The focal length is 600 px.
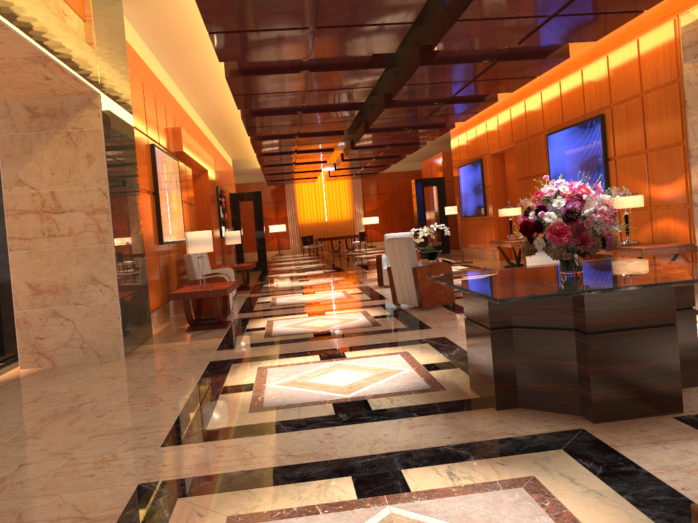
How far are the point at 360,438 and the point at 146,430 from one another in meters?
1.42

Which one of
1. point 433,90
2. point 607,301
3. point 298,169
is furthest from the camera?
point 298,169

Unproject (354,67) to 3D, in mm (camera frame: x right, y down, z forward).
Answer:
(79, -2317, 8210)

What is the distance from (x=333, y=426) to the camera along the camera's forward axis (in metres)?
3.57

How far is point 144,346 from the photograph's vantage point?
6902 mm

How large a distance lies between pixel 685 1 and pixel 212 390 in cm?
717

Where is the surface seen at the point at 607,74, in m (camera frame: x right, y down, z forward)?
(3.96, -2.50, 9.27)

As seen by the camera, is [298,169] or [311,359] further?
[298,169]

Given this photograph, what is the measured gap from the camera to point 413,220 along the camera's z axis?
31248mm

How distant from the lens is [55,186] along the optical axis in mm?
6148

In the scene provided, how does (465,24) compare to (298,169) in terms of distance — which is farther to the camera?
(298,169)

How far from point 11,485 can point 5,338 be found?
4.65 m

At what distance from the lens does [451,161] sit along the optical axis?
21586mm

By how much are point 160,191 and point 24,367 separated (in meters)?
3.39

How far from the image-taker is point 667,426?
313 cm

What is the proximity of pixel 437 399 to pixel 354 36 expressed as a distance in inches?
172

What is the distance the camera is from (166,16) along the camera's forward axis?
318 inches

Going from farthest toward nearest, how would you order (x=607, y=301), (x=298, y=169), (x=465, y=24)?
(x=298, y=169)
(x=465, y=24)
(x=607, y=301)

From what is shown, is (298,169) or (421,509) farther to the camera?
(298,169)

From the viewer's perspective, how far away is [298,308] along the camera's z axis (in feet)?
29.7

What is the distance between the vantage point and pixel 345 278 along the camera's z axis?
13.5m

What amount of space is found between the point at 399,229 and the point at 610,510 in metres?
28.9

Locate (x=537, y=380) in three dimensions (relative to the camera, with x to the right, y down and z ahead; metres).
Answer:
(1.10, 0.84, 3.54)
